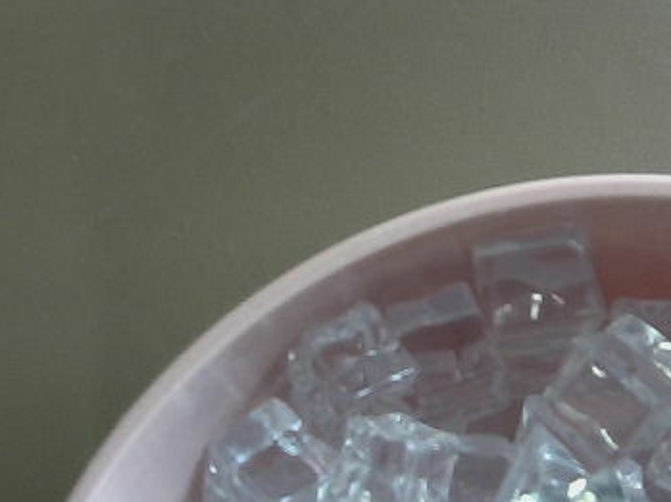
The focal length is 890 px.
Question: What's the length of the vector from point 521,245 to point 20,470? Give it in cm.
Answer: approximately 15.9 cm

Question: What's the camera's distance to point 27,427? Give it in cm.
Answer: approximately 24.9 cm

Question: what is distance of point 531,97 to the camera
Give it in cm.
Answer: approximately 22.9 cm

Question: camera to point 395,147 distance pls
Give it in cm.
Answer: approximately 23.4 cm

